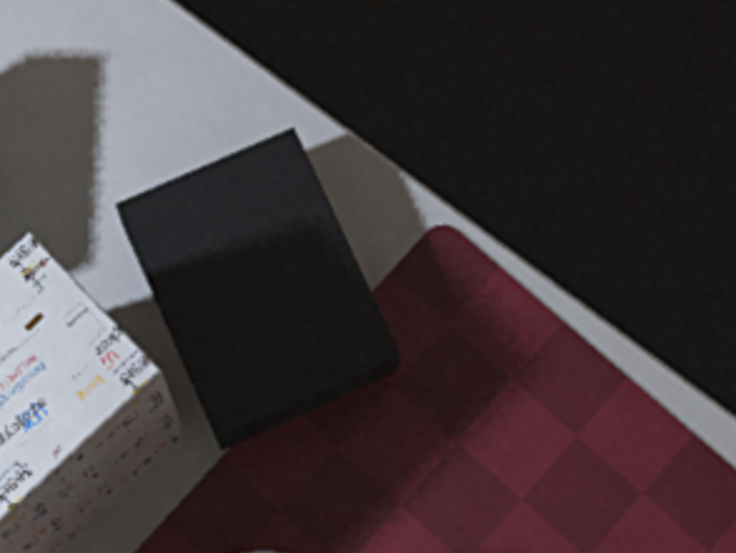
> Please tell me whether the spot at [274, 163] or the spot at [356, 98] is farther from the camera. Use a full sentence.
Of the pair the spot at [274, 163] and the spot at [356, 98], the one farther out is the spot at [356, 98].
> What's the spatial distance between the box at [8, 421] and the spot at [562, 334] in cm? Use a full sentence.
Taking depth into account, the box at [8, 421] and the spot at [562, 334] are 27.4 centimeters apart.
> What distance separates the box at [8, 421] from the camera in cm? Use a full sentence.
The distance from the camera to the box at [8, 421] comes out to 68.2 centimeters.
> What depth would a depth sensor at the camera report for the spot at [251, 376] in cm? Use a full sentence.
The distance from the camera to the spot at [251, 376] is 80.9 centimeters.
